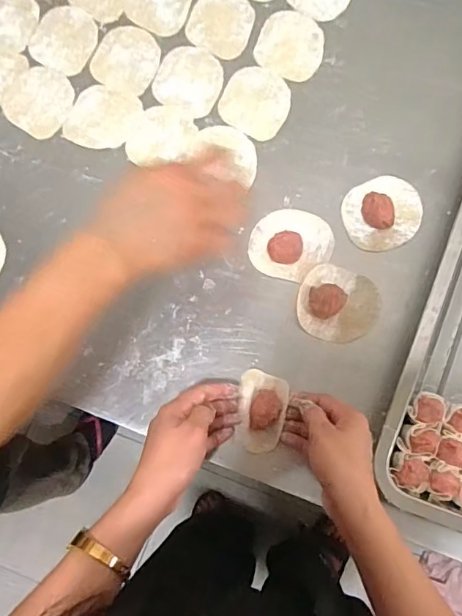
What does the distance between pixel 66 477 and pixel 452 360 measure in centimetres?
88.7

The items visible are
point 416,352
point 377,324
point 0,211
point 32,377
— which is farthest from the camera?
point 0,211

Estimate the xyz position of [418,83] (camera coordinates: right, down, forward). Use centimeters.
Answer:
(20.8, -24.5, 58.3)

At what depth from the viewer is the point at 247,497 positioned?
3.750 ft

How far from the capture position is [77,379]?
1.678 feet

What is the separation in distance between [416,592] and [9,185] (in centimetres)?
55.5

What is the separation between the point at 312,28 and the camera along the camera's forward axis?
2.014 ft

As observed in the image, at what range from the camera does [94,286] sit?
0.379 meters

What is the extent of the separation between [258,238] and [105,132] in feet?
0.685

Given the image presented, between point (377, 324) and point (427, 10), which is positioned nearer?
point (377, 324)

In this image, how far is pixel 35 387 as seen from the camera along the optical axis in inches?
14.00

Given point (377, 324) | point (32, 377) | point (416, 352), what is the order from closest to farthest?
point (32, 377) → point (416, 352) → point (377, 324)

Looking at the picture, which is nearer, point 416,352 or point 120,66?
point 416,352

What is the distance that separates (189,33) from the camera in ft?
2.043

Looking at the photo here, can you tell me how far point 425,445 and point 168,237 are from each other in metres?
0.284

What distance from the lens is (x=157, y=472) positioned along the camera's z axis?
391 mm

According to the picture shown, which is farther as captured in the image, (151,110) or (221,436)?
(151,110)

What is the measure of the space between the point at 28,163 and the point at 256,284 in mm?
285

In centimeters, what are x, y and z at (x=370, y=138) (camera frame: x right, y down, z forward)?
(15.2, -18.0, 56.6)

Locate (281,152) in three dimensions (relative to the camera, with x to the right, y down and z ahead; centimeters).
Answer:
(5.6, -16.6, 57.3)

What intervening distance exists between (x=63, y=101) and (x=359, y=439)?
48.6cm

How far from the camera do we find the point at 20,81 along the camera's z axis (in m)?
0.621

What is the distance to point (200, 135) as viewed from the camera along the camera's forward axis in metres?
0.581
